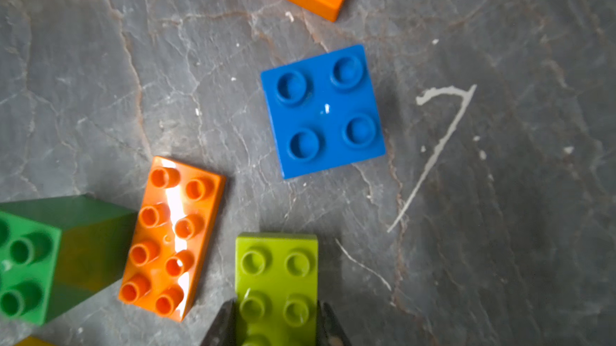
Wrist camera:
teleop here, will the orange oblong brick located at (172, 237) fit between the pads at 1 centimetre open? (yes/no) No
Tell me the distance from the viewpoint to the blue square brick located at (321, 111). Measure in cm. The camera is 7.2 centimetres from the blue square brick located at (321, 111).
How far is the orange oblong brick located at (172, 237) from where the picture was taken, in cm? 10.5 centimetres.
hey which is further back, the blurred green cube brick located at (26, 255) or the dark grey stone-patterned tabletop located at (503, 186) Looks like the dark grey stone-patterned tabletop.
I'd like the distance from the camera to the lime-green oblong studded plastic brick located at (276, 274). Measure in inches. Close to 3.4 inches.
